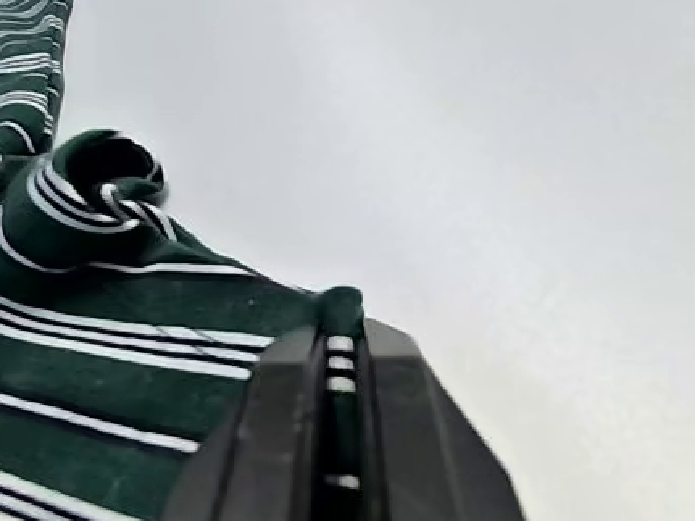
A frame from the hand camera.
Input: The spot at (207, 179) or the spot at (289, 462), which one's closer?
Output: The spot at (289, 462).
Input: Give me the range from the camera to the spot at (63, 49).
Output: Approx. 262 mm.
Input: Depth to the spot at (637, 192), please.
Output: Approx. 115 mm.
